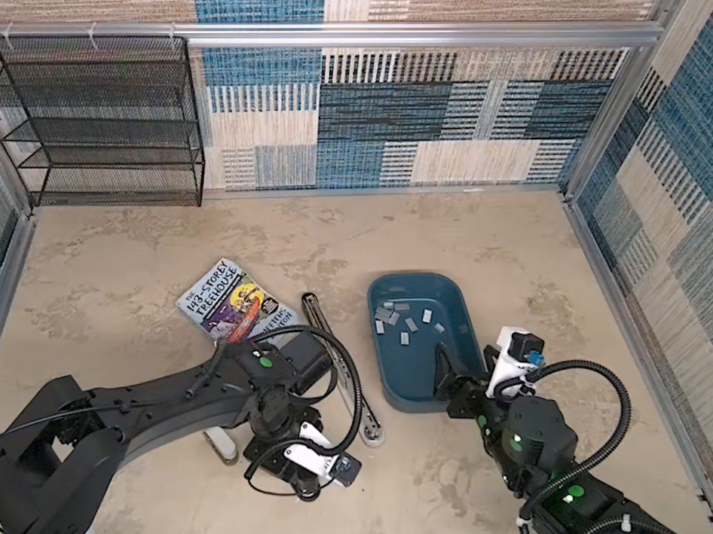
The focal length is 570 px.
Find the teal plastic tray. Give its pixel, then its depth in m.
(414, 313), 1.029 m
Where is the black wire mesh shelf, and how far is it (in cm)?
(85, 116), 112.3 cm
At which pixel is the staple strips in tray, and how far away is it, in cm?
(388, 315), 102.8 cm
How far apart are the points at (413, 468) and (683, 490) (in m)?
0.396
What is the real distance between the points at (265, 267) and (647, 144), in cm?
72.5
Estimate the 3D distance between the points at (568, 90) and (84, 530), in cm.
108.0
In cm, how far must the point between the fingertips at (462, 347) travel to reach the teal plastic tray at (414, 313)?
20.8
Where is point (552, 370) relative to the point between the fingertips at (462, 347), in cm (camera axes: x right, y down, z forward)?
5.8, 0.0, -15.1
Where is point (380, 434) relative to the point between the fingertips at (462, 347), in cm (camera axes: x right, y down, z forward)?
-10.7, 14.6, 6.4
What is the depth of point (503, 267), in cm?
111.1
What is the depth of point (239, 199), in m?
1.230
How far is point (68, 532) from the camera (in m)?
0.468
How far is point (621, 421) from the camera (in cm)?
61.2
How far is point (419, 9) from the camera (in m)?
0.961
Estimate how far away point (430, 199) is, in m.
1.227
